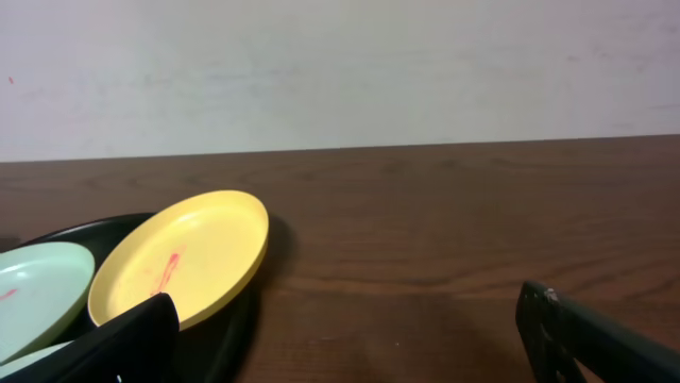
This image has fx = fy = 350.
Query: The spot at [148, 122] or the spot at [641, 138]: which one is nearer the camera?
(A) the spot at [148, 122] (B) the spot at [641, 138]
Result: B
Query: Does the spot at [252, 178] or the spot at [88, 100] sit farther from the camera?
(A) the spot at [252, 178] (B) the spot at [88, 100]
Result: B
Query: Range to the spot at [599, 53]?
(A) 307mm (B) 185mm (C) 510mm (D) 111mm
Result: C
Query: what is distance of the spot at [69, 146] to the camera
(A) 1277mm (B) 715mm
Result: B
